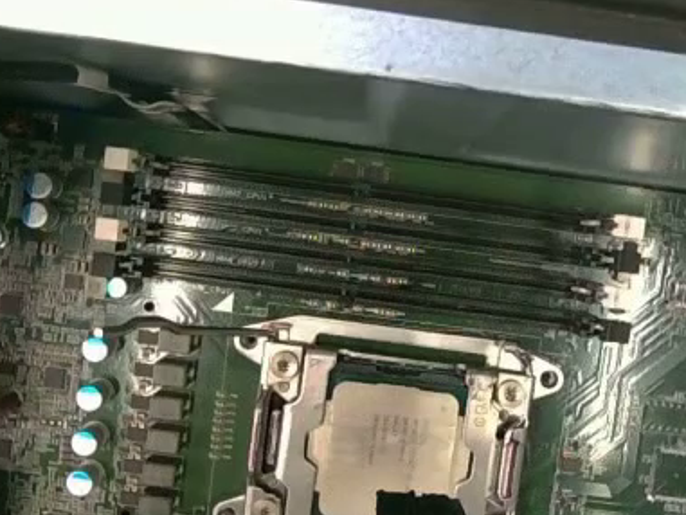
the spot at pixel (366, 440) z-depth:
0.22 m
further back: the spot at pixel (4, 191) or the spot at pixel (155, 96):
the spot at pixel (4, 191)
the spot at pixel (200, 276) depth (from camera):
0.23 m
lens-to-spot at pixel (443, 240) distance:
0.22 m
